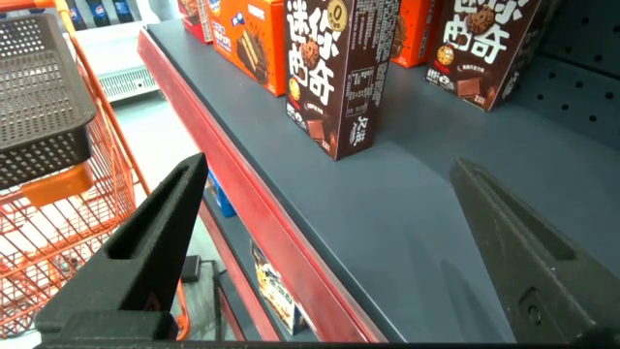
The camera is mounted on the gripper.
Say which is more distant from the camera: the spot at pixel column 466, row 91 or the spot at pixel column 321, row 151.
spot at pixel column 466, row 91
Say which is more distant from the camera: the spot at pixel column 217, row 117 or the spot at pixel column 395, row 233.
spot at pixel column 217, row 117
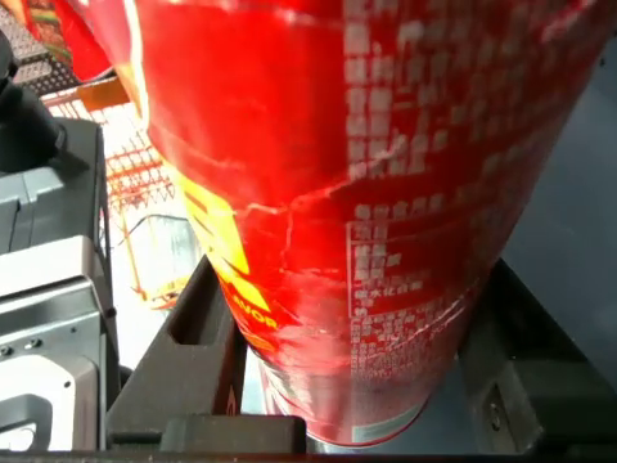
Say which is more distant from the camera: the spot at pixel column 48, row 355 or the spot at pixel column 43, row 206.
spot at pixel column 43, row 206
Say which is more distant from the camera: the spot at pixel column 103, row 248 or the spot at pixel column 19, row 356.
spot at pixel column 103, row 248
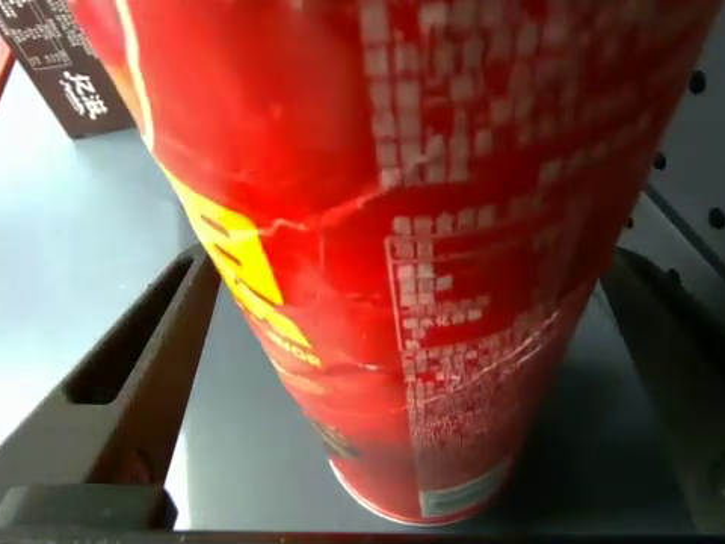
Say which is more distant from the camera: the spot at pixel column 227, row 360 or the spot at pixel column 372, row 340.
spot at pixel column 227, row 360
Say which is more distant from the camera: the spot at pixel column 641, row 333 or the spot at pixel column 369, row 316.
spot at pixel column 641, row 333
